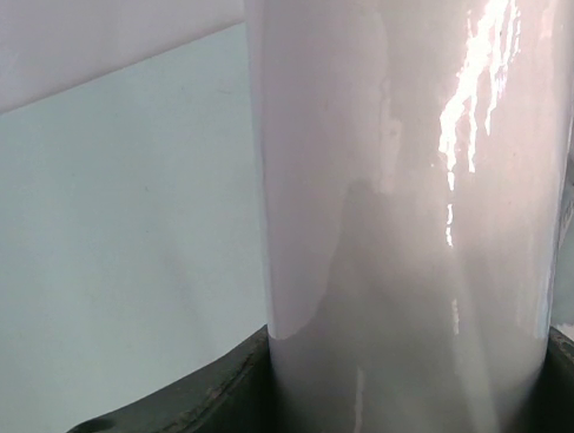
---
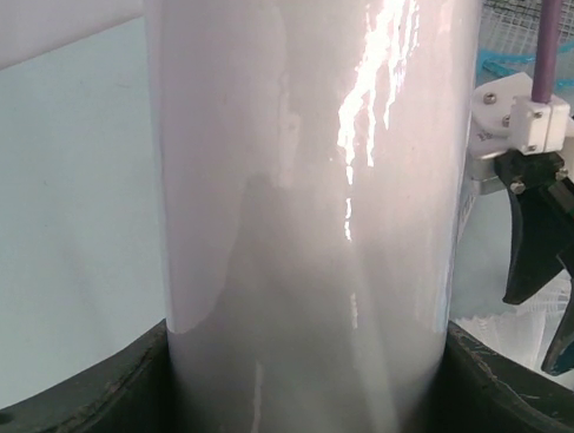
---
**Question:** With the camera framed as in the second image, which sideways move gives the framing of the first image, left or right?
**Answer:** left

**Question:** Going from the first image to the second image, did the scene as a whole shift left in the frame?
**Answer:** yes

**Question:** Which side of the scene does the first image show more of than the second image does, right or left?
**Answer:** left

